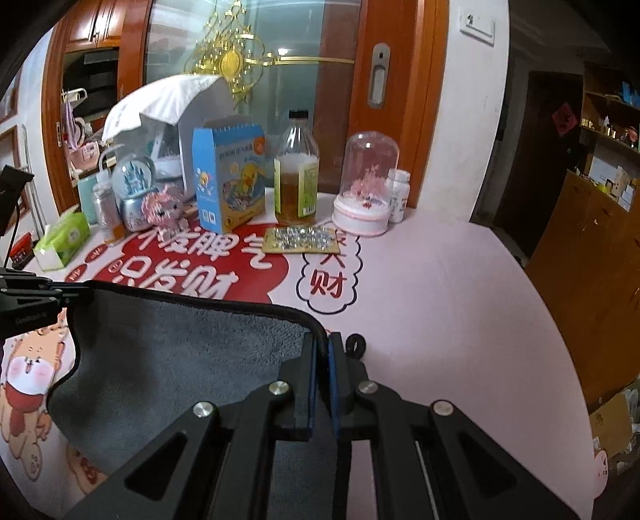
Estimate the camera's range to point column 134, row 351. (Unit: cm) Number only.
15.1

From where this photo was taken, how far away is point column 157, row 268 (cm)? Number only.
30.8

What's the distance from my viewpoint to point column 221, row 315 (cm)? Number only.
15.6

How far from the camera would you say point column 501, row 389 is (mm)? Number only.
198

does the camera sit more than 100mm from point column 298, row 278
yes

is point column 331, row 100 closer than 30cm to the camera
no

